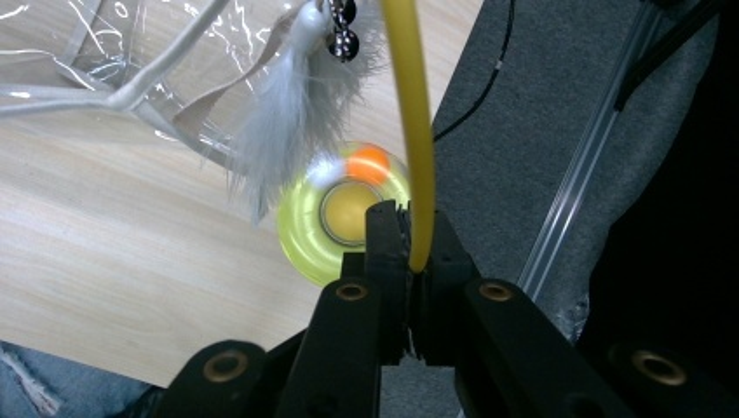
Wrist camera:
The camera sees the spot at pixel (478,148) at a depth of 1.123 m.
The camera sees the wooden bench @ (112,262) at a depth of 0.367 m.
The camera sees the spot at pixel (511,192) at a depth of 1.147 m.
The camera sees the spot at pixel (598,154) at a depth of 1.183 m.
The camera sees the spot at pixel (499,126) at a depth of 1.128 m.
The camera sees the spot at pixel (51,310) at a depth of 0.361 m.
